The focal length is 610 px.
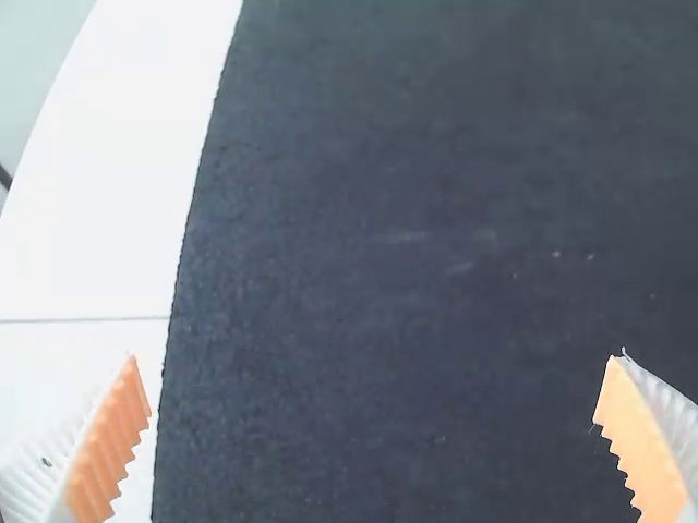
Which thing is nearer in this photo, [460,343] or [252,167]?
[460,343]

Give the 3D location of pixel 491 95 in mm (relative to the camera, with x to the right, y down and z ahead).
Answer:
(101, -155, 500)

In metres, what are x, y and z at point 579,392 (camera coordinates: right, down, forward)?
(0.134, 0.079, 0.370)

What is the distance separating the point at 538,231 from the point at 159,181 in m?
0.332

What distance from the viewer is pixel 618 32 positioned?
0.532m

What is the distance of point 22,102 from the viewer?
91.5 centimetres

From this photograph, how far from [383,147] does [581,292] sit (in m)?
0.198

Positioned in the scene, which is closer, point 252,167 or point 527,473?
point 527,473

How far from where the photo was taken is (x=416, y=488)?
1.166ft

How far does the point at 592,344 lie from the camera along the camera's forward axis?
385 mm

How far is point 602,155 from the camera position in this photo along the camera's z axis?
0.457 m

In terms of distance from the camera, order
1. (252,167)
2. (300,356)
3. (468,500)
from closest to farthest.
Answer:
(468,500) → (300,356) → (252,167)

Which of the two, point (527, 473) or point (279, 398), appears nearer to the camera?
point (527, 473)

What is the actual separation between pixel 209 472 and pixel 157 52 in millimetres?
476

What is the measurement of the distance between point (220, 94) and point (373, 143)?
172 mm

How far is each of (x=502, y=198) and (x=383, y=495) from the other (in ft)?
0.770

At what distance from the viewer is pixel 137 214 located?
0.502 metres

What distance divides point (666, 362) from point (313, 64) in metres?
0.410

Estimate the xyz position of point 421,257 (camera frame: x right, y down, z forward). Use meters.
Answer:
(0.032, -0.010, 0.432)

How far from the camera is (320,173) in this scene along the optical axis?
47.9 centimetres

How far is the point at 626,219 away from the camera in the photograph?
426 millimetres

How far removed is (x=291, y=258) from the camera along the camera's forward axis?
0.444 meters

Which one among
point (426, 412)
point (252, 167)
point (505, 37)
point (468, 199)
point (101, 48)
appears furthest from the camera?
point (101, 48)
